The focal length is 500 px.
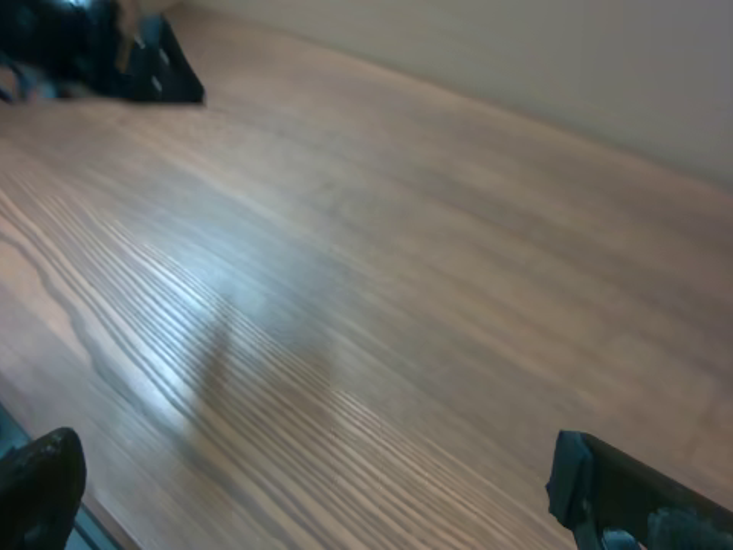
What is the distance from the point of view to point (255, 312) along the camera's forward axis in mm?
539

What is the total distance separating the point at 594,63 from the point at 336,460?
0.592 m

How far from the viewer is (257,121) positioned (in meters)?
0.756

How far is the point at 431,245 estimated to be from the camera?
60.0cm

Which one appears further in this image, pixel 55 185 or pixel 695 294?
pixel 55 185

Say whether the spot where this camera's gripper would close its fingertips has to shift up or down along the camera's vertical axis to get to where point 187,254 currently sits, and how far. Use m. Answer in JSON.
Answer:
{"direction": "up", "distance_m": 0.060}

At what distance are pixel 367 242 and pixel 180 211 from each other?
0.250 metres

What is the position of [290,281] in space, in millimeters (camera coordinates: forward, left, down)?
(565, 88, 8)

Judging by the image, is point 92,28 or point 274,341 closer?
point 92,28

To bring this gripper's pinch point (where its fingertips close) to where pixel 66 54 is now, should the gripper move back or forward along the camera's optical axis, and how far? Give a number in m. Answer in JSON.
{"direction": "forward", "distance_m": 0.228}

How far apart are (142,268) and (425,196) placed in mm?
366

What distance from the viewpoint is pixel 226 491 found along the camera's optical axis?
0.423 metres

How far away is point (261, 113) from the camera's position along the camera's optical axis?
30.32 inches

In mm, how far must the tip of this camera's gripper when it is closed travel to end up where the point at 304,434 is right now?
382

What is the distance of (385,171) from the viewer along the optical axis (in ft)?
2.240

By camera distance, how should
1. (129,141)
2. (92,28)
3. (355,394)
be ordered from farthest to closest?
1. (129,141)
2. (355,394)
3. (92,28)

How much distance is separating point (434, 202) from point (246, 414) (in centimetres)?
35.3

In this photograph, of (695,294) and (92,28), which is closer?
(92,28)

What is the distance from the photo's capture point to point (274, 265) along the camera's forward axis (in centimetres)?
57.9

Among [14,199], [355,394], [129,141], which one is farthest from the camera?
[129,141]

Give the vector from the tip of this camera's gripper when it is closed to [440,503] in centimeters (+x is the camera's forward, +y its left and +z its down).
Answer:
(32.8, -7.0, 15.7)

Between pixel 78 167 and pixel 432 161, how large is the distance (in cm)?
51.4

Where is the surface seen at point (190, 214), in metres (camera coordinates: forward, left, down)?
(0.631, 0.232, -0.079)

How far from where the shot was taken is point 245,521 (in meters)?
0.409

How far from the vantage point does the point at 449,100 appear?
789 millimetres

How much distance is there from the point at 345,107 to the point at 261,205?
242mm

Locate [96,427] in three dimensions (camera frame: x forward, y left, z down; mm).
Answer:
(455, 260, 147)
